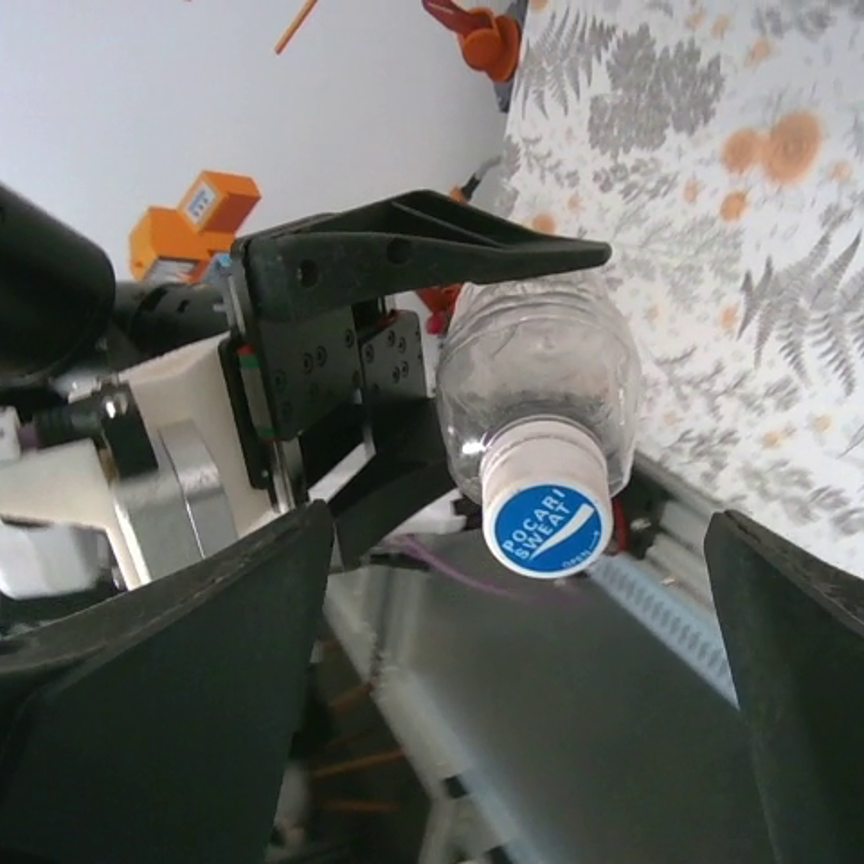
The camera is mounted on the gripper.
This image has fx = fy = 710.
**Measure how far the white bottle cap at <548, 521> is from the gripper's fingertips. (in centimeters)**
1.1

